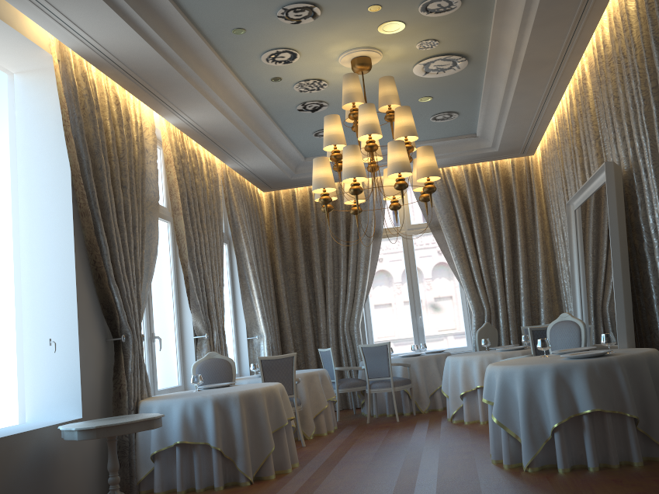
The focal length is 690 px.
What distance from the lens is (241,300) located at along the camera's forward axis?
11.2 m

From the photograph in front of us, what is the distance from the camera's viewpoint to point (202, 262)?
918 cm

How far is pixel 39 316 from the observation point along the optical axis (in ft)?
20.9

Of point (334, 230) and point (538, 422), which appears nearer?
point (538, 422)

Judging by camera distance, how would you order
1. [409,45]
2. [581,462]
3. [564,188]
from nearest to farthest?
[581,462]
[409,45]
[564,188]

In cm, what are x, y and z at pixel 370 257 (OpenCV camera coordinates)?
(74, 19, 1229)

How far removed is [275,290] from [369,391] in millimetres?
3353

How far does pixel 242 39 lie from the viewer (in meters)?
7.02

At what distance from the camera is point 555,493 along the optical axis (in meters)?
4.70

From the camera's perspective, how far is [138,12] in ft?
19.4

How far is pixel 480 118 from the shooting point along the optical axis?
10301 millimetres

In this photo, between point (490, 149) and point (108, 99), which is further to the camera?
point (490, 149)

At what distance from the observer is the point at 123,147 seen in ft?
23.9

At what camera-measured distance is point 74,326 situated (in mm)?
6298

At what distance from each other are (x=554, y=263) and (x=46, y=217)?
28.2 feet

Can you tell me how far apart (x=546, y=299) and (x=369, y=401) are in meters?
3.86

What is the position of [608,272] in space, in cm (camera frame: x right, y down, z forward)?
(287, 26, 698)

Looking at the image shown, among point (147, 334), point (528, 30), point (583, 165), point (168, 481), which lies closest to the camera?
point (168, 481)

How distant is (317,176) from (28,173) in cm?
278

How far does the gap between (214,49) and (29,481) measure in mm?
4393

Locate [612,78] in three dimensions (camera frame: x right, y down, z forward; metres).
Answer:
(2.93, -1.75, 7.01)

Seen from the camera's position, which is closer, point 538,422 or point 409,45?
point 538,422

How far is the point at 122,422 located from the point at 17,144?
300 cm
